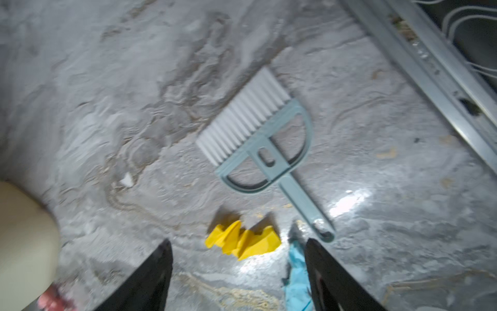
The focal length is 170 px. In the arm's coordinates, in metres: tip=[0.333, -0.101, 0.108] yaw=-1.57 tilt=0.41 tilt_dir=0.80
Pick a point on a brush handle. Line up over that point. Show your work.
Brush handle: pixel (309, 211)
Spot straight below the gripper: (264, 185)
Gap right in the image: about 0.046 m
Gap up in the image: about -0.022 m
Image right, in the arm's axes = (cos(yaw), sin(yaw)) = (cos(-1.57), sin(-1.57)) = (0.001, -1.000)
Image up, in the arm's axes = (-sin(yaw), cos(yaw)) = (1.000, 0.001)
Move = gap right * image right + gap up * image up = 0.046 * (0.001, -1.000) + (-0.022) * (1.000, 0.001) = (-0.022, -0.046) m
Target = tip + move = (0.333, -0.101) + (-0.022, -0.046) = (0.311, -0.147) m
Length of the move = sqrt((-0.022)^2 + (-0.046)^2) = 0.051 m
Lined up before moving (within 0.02 m)? 0.051 >= 0.02, so no
